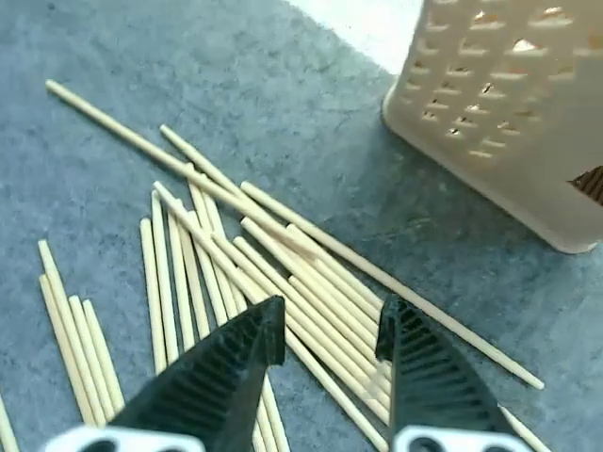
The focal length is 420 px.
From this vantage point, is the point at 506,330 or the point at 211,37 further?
the point at 211,37

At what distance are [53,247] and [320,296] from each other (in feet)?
0.495

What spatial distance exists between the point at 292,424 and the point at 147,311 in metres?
0.098

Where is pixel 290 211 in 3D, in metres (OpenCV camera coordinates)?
(-0.012, -0.008, 0.238)

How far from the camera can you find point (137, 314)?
0.230 metres

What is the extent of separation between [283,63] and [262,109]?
3.3 centimetres

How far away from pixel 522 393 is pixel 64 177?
279mm

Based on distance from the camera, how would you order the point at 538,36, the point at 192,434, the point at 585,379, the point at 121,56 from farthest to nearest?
the point at 121,56, the point at 585,379, the point at 538,36, the point at 192,434

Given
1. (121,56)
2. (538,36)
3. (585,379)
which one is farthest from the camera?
(121,56)

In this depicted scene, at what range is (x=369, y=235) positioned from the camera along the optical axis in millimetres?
240

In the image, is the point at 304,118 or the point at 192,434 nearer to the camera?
the point at 192,434

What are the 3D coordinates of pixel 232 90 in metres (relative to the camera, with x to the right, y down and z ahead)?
(-0.048, -0.082, 0.256)

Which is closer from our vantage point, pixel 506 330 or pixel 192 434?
pixel 192 434

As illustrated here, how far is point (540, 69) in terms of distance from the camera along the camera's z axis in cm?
14.4

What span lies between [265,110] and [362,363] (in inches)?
6.09

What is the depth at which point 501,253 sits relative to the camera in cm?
23.9

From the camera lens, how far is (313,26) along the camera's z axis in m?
0.267

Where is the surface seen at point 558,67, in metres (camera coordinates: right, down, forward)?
(0.080, -0.052, 0.138)

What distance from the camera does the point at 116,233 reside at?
23.8cm

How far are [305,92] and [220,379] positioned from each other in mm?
202

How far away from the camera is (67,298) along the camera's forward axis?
231 mm

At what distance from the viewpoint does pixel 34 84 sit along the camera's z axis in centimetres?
25.6

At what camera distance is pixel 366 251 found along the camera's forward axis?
23.8 centimetres
